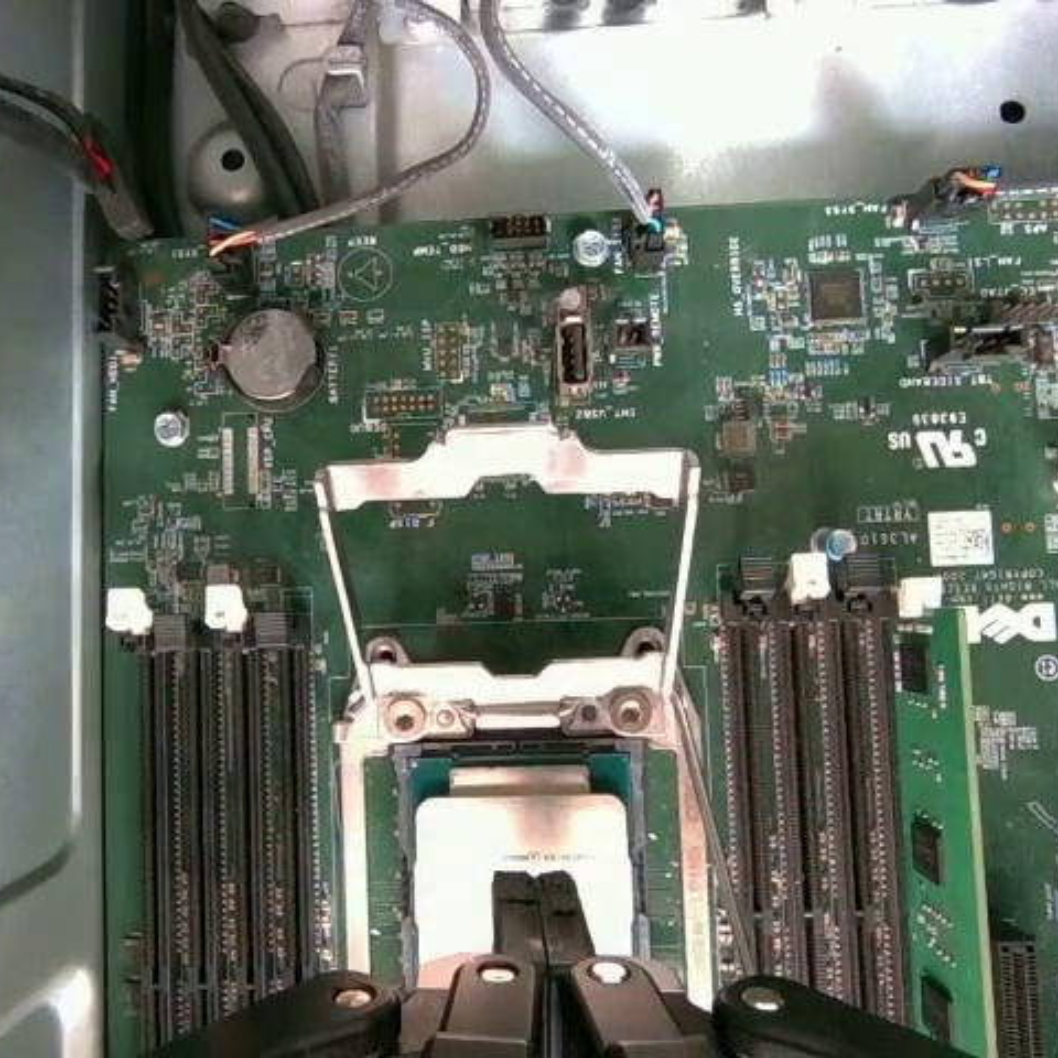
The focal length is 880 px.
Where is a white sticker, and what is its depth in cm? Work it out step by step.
Position in the image: (959, 534)
Endpoints: (928, 540), (992, 537)
Span in the image = sqrt((992 - 928)^2 + (540 - 537)^2) = 64 px
Actual span: about 1.3 cm
Depth = focal length * actual span / span in the image = 880 * 1.3 / 64 = 17.9 cm
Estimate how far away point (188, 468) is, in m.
0.193
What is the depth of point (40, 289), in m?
0.178
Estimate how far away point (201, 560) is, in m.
0.192
